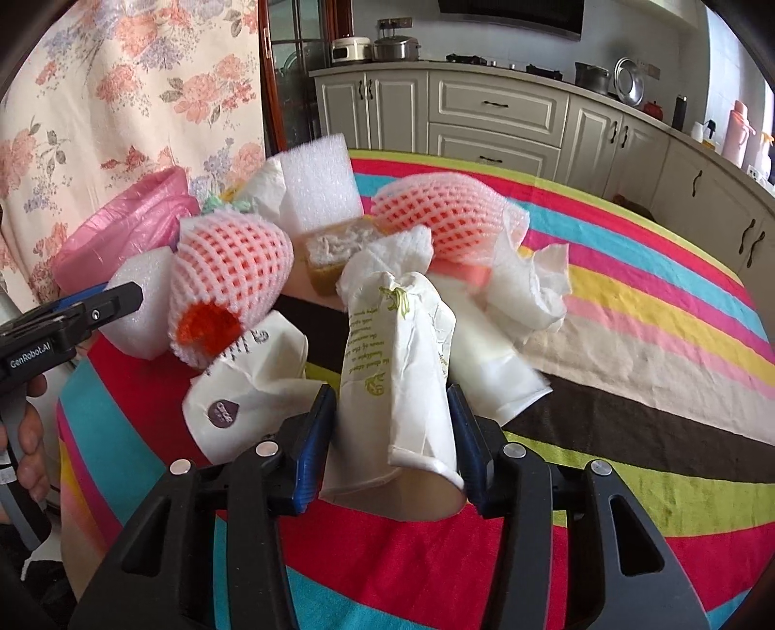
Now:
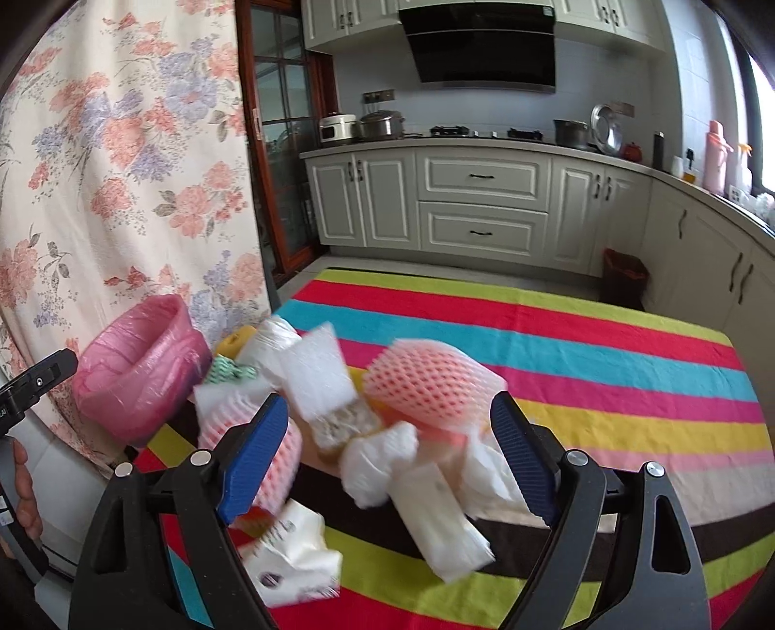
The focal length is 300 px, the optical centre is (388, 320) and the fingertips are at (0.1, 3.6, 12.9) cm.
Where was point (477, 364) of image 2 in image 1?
[500, 197]
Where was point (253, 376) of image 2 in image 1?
[248, 209]
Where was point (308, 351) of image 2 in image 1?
[313, 154]
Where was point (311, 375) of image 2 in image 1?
[313, 179]
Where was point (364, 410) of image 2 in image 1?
[371, 228]
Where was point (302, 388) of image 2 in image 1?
[303, 195]
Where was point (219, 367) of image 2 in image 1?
[211, 202]
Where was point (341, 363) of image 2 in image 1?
[349, 174]
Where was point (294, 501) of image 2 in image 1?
[275, 312]
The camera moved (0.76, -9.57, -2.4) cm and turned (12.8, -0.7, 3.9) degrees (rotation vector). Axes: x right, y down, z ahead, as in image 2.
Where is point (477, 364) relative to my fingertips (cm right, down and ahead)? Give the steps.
Match in image 1: (500, 197)
Lens distortion: too large to triangulate
Depth ≈ 25.5 cm
Right of the camera ≈ 7.8 cm
Down from the camera ≈ 3.9 cm
From the fingertips = (right, down, depth) − fingertips = (7.8, 3.9, 25.5) − (0.1, 3.6, 12.9) = (7.7, 0.3, 12.6) cm
Would the fingertips close on that exact spot? no
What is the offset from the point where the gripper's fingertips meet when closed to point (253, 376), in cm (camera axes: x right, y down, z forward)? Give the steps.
Match in image 1: (248, 209)
Lens distortion: too large to triangulate
Depth ≈ 28.4 cm
Right of the camera ≈ -14.0 cm
Down from the camera ≈ 5.8 cm
From the fingertips = (right, down, depth) − fingertips = (-14.0, 5.8, 28.4) − (0.1, 3.6, 12.9) = (-14.1, 2.2, 15.5) cm
Would the fingertips close on that exact spot? no
